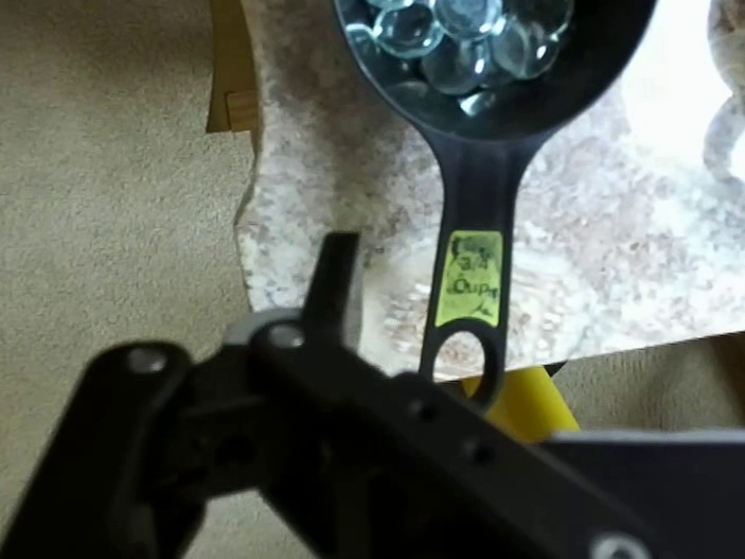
What does the yellow label measure lengthwise? (in cm) Round it.
About 2 centimetres.
Estimate the distance between the camera and the black measuring cup near (483, 143). (in cm) Round it.
About 19 centimetres.
